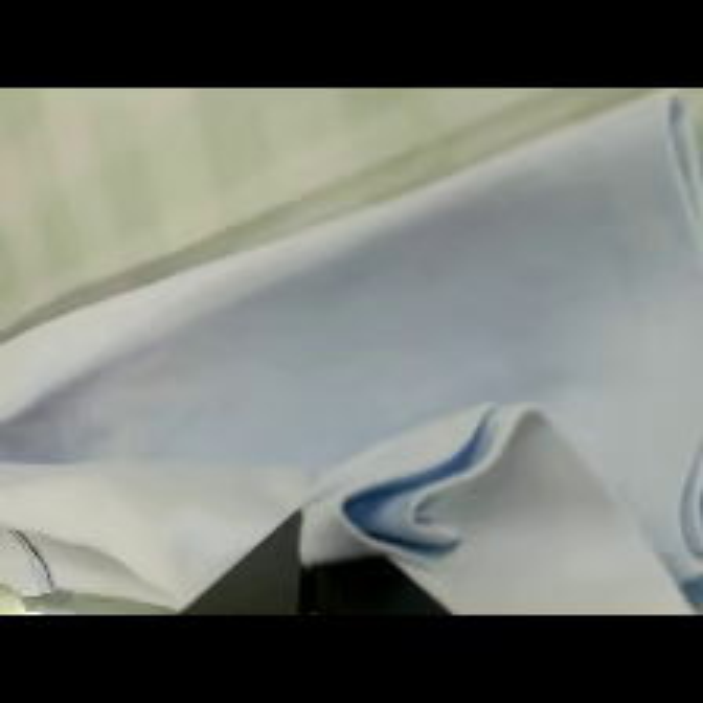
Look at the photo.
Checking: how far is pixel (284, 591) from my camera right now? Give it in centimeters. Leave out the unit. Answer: 14.0
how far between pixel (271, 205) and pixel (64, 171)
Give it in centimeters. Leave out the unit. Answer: 15.4
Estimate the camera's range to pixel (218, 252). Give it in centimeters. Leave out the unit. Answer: 31.6
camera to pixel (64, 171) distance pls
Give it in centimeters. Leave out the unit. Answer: 38.3
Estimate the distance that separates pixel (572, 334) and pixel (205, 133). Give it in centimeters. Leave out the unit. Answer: 17.6
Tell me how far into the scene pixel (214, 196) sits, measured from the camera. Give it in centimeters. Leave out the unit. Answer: 31.0
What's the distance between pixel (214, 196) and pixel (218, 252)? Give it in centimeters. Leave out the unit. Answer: 2.4
